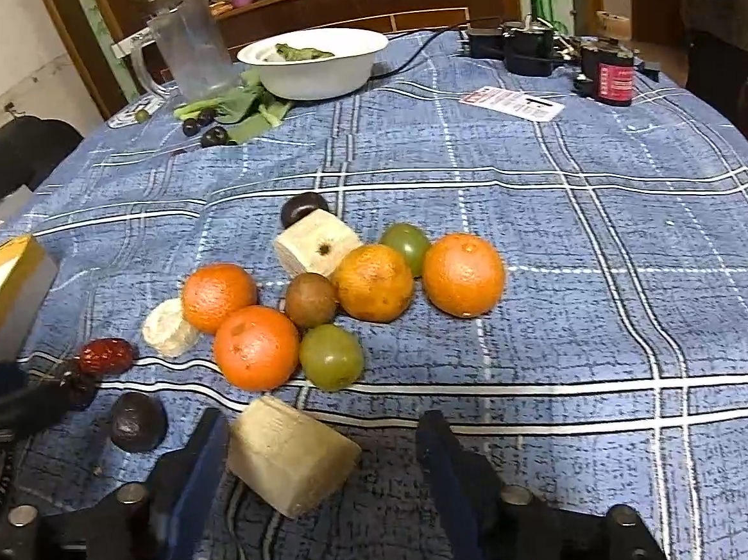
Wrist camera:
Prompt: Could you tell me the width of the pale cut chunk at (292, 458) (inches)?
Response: 1.6 in

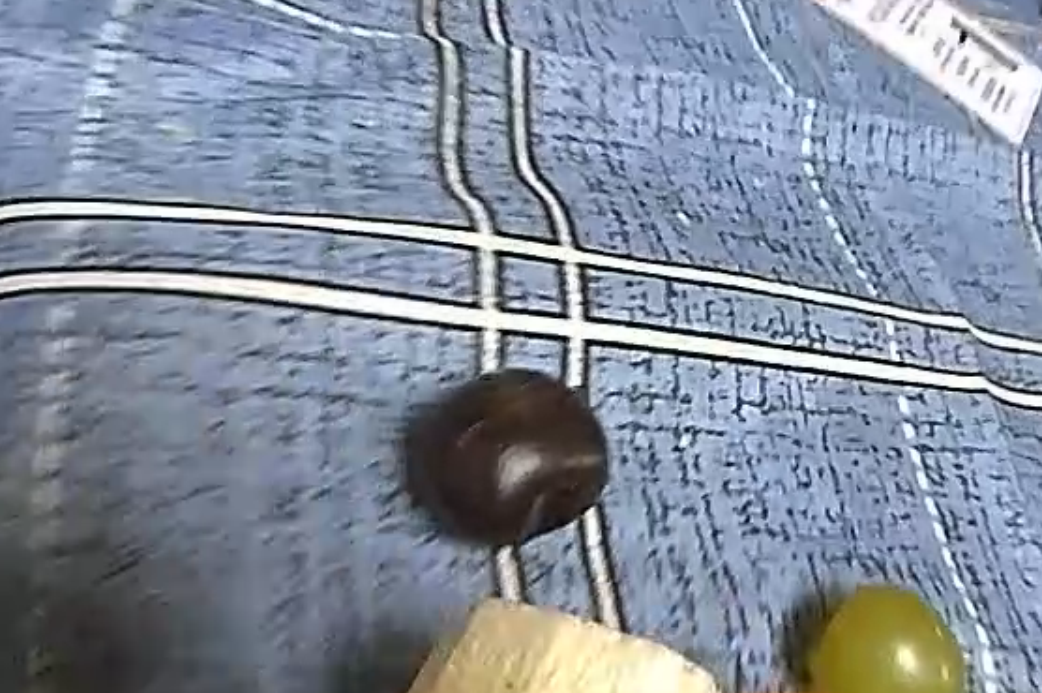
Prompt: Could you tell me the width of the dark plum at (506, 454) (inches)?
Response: 1.2 in

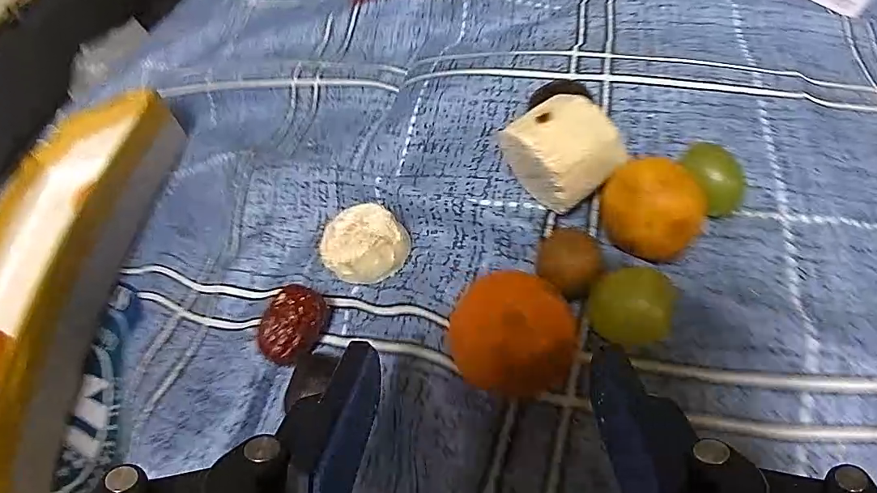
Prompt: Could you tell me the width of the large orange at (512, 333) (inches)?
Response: 1.4 in

